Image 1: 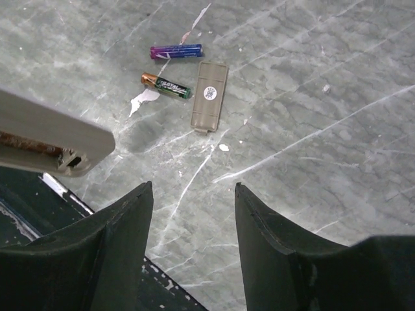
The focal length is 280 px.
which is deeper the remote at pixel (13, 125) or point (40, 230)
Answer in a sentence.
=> Between the remote at pixel (13, 125) and point (40, 230), the one lying at greater depth is point (40, 230).
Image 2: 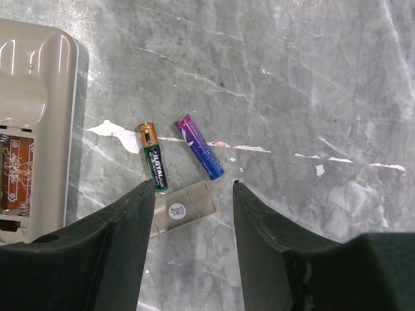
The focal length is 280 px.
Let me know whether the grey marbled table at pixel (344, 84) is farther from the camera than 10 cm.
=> Yes.
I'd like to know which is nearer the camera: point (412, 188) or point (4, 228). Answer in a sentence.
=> Depth-wise, of point (412, 188) and point (4, 228), the nearer is point (4, 228).
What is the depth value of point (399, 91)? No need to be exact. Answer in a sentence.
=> The distance from the camera to point (399, 91) comes out to 19 cm.
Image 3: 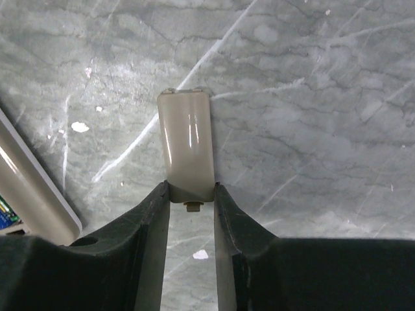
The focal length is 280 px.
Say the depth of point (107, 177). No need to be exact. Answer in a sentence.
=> From where the picture was taken, point (107, 177) is about 15 cm away.
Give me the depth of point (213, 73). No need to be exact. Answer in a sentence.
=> The range from the camera to point (213, 73) is 13 cm.
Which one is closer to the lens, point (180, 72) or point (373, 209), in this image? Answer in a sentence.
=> Weighing point (180, 72) against point (373, 209) for camera distance, the nearer is point (180, 72).
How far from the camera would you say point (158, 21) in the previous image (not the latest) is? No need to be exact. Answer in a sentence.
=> The camera is separated from point (158, 21) in the previous image (not the latest) by 16 cm.
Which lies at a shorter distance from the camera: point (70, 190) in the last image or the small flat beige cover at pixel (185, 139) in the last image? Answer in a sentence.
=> Comparing point (70, 190) in the last image with the small flat beige cover at pixel (185, 139) in the last image, the nearer to the camera is the small flat beige cover at pixel (185, 139) in the last image.
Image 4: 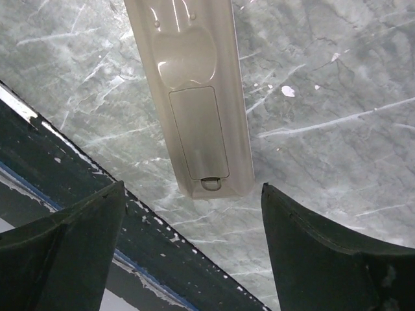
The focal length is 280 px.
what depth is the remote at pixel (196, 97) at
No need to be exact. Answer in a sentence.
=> In this image, the depth of the remote at pixel (196, 97) is roughly 14 cm.
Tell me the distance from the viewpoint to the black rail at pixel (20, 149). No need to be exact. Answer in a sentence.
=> By my estimate, the black rail at pixel (20, 149) is 20 cm from the camera.
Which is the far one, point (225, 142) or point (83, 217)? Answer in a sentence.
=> In terms of distance to the camera, between point (225, 142) and point (83, 217) the larger belongs to point (225, 142).
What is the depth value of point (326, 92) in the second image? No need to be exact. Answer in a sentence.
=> From the lens, point (326, 92) in the second image is about 18 cm away.
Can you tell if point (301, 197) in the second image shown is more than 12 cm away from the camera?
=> Yes.
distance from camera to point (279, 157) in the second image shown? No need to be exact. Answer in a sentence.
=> The z-distance from the camera to point (279, 157) in the second image shown is 19 cm.
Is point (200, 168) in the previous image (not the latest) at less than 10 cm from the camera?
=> No.
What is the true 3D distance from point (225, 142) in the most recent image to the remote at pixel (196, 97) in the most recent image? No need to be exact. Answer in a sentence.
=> The distance separating point (225, 142) in the most recent image and the remote at pixel (196, 97) in the most recent image is roughly 3 cm.
